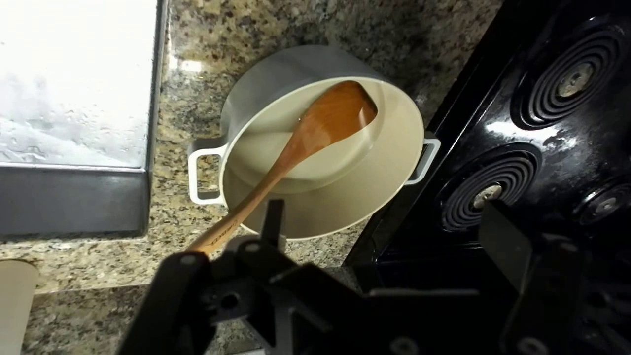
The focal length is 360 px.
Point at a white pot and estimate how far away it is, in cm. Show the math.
Position in the image: (390, 162)
Edge pixels: (228, 95), (381, 207)
Size in the image = sqrt((381 - 228)^2 + (207 - 95)^2) = 190 px
True size ≈ 24.5 cm
Distance = focal length * true size / size in the image = 360 * 24.5 / 190 = 46.4 cm
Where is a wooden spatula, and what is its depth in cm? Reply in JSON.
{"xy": [298, 148], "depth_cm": 44.4}
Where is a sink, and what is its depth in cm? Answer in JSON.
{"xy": [73, 202], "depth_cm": 55.7}
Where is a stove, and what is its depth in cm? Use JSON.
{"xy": [567, 162], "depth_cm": 67.8}
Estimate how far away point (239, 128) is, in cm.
33.9
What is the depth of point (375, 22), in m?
0.426
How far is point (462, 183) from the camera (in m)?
0.614
